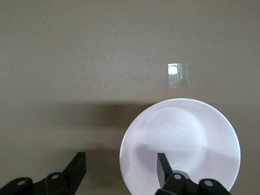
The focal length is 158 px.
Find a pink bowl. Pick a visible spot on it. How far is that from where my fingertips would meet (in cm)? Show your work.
Where the fingertips would meet: pixel (121, 159), depth ~ 16.4 cm
Pink bowl: pixel (182, 138), depth ~ 19.3 cm
Forward = object depth - fingertip depth = 19.3 - 16.4 = 2.9 cm
Right of the fingertips ~ 7.4 cm
Down from the fingertips ~ -1.4 cm
Straight-line distance = sqrt(forward**2 + right**2 + down**2) = sqrt(2.9**2 + 7.4**2 + (-1.4)**2) = 8.1 cm
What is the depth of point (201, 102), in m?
0.16
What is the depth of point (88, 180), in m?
0.20
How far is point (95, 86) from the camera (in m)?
0.19
